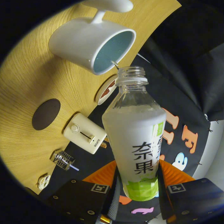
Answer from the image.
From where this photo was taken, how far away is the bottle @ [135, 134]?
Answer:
7.1 centimeters
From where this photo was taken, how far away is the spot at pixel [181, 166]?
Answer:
69.2 centimeters
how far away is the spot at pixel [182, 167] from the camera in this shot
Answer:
69.4 centimeters
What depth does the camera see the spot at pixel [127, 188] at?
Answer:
9.9 centimeters
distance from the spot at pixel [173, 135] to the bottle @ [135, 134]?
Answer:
85.3 centimeters
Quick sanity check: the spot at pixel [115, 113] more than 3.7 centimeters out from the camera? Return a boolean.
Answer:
True
